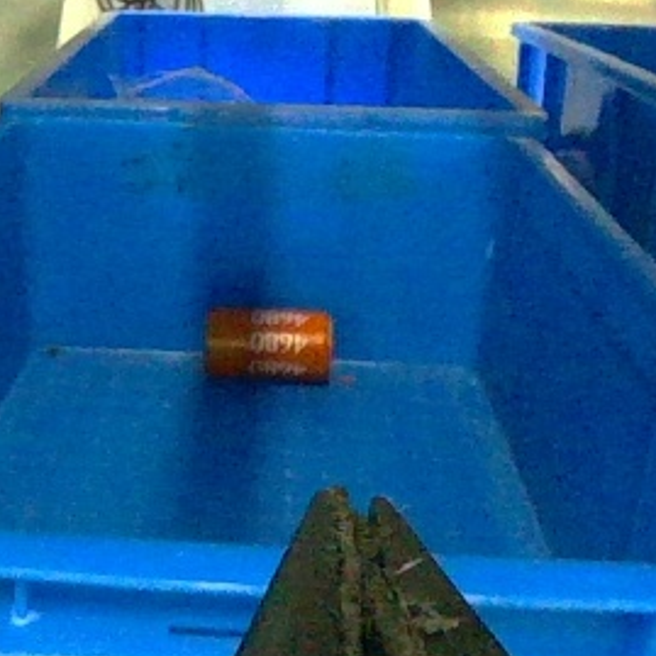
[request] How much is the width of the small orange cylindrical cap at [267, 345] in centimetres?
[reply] approx. 4.4 centimetres
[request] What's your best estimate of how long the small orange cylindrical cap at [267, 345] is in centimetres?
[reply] approx. 7.8 centimetres
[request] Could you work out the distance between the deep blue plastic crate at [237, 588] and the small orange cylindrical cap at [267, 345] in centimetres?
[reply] approx. 39.7 centimetres
